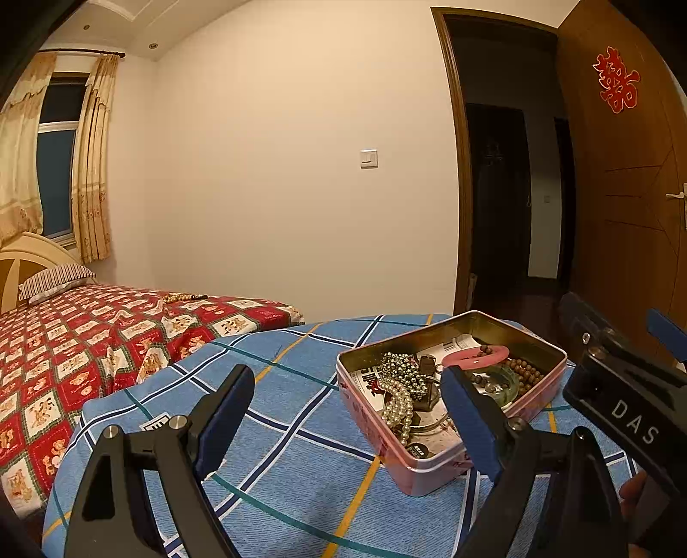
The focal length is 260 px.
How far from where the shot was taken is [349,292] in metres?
1.423

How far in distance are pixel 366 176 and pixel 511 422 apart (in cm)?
129.6

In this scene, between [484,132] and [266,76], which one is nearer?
[266,76]

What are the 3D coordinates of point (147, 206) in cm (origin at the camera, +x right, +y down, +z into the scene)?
(-167.8, -76.3, 167.3)

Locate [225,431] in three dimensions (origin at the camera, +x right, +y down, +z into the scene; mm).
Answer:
(-43, 47, 77)

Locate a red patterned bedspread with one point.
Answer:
[65, 352]

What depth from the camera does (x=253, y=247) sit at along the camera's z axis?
1.499 metres

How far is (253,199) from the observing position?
140.1cm

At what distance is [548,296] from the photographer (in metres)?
2.265

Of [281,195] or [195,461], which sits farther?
[281,195]

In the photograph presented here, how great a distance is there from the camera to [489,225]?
7.972 ft

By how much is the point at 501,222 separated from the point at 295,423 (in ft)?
9.476

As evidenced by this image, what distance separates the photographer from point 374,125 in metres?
1.099

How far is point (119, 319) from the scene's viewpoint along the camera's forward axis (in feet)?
1.447

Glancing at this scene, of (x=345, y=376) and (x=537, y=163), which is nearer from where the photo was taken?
(x=345, y=376)

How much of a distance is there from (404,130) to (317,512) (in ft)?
4.468

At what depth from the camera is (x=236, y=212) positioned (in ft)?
4.782

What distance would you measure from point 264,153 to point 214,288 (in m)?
0.975
